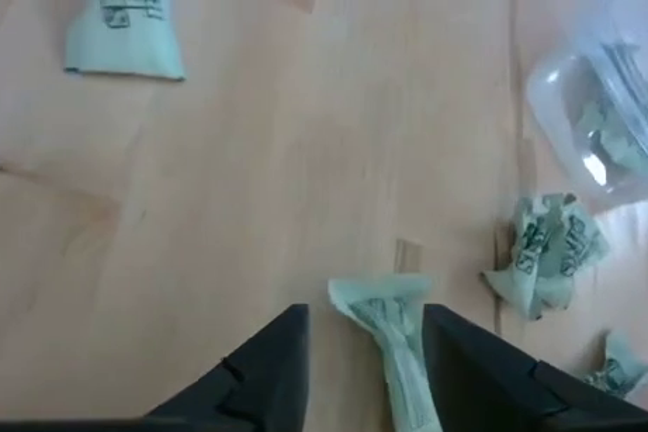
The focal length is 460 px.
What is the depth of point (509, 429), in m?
0.07
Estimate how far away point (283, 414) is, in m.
0.07
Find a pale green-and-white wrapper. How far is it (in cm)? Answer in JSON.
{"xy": [121, 37], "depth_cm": 13.5}
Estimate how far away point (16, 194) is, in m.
0.12
